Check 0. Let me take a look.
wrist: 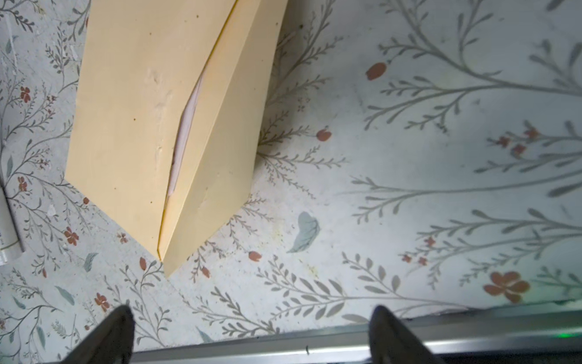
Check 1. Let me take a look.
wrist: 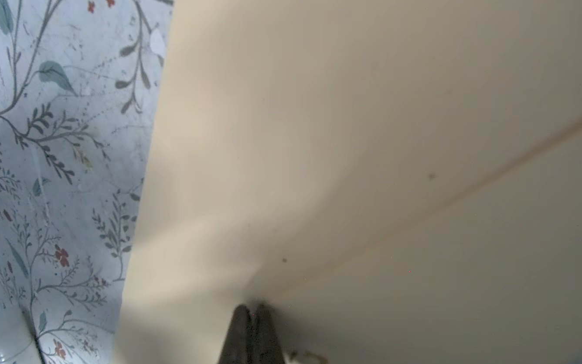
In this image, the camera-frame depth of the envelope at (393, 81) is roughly 0.061m.
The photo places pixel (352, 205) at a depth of 0.073m.
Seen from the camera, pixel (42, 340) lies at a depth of 0.207m.
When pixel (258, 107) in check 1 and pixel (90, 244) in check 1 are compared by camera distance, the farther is pixel (90, 244) in check 1.
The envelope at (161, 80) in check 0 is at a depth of 0.127m.
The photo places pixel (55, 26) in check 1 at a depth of 0.099m.
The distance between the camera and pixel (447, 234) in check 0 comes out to 0.148m.
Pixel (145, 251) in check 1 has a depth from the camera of 0.116m.
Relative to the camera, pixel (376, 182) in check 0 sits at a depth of 0.150m.
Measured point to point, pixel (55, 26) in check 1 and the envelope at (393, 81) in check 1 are 0.124m apart.
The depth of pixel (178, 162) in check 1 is 0.093m.
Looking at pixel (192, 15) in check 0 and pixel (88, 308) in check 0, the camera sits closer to pixel (192, 15) in check 0.
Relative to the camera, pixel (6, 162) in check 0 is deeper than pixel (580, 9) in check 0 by 0.145m.
